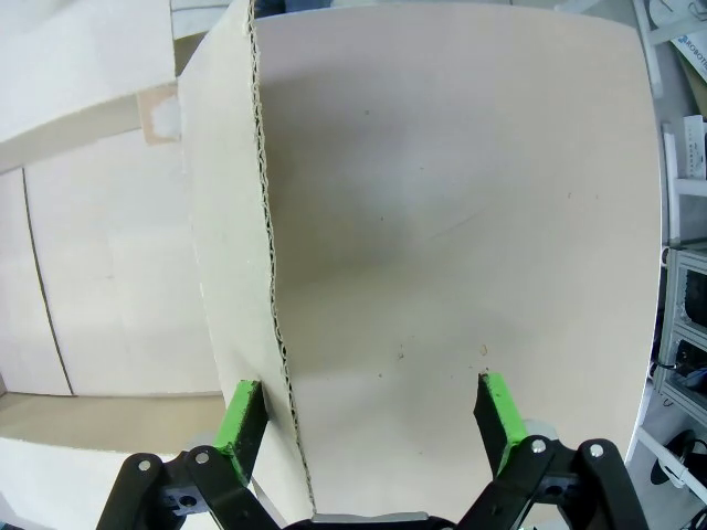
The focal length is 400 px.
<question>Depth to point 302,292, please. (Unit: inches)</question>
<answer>12.8 inches</answer>
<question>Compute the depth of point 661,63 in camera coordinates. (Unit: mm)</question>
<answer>992 millimetres</answer>
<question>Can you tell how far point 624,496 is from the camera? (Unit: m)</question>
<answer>0.068 metres</answer>
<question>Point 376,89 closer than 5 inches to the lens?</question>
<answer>no</answer>
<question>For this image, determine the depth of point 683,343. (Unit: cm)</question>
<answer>113.3 centimetres</answer>
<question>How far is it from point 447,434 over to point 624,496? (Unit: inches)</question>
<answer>12.4 inches</answer>
